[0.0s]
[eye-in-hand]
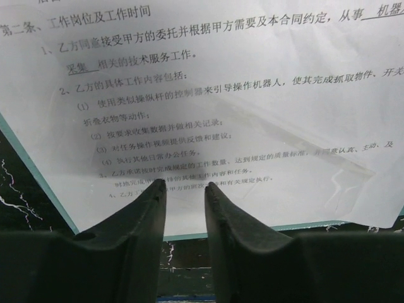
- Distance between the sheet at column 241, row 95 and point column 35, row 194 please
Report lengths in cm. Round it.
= 13
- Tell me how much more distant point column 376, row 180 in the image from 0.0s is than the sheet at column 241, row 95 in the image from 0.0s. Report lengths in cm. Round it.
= 5
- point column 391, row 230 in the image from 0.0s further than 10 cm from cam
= yes
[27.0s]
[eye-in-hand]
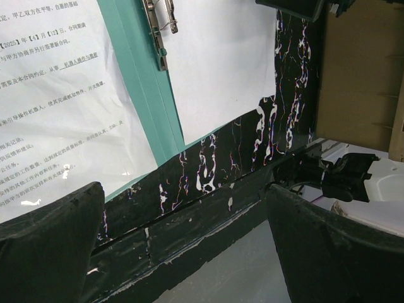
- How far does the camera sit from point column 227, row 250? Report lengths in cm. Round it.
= 49
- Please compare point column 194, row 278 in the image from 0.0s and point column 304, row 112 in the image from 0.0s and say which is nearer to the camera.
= point column 304, row 112 in the image from 0.0s
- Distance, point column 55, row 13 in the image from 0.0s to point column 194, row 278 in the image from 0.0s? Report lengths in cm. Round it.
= 23
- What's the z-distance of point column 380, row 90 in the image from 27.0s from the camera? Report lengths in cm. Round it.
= 50
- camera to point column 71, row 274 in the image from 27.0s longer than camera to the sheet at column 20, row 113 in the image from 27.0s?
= no
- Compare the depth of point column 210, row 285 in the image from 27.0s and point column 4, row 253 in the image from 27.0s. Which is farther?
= point column 210, row 285 in the image from 27.0s
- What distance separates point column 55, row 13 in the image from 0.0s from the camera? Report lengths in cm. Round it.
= 9
